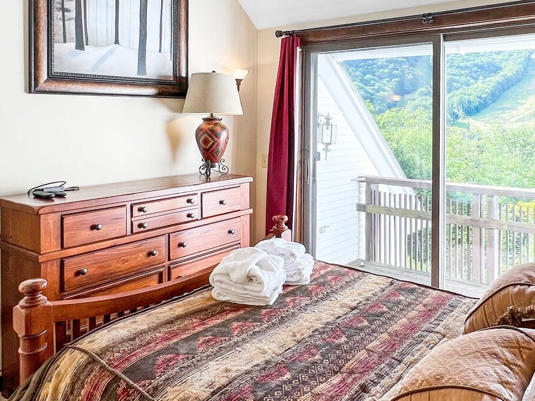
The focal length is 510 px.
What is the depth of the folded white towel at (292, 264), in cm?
238.3
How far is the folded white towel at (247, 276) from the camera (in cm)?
211.3
